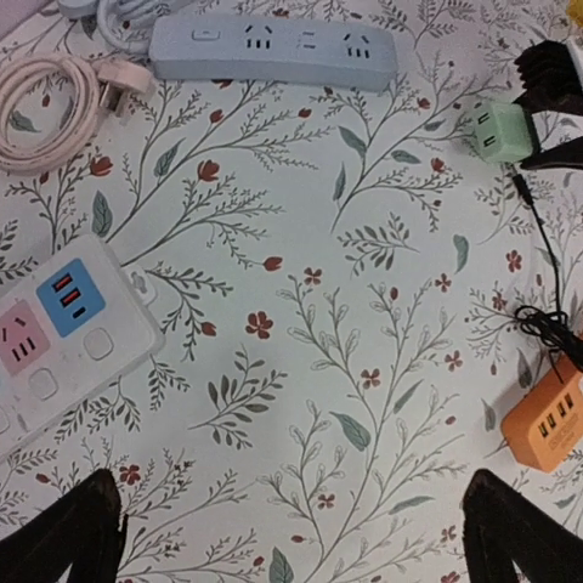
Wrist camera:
Query: If this photo were flipped top-to-bottom, on which side of centre would the plug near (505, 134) be: left or right?
Result: right
Query: If this shot were printed on clear film and looked at from the back, would the white power strip near (71, 328) appear on the left or right of the orange power strip near (549, 422)?
Result: right
Query: To avoid crossing, the arm entering from the image's left edge should take which object, the white power strip near (71, 328) or the plug?
Result: the white power strip
Query: A scan reads the image's pixels row by row starting from the bottom. Which does it reach first, the orange power strip near (549, 422) or the plug?
Result: the orange power strip
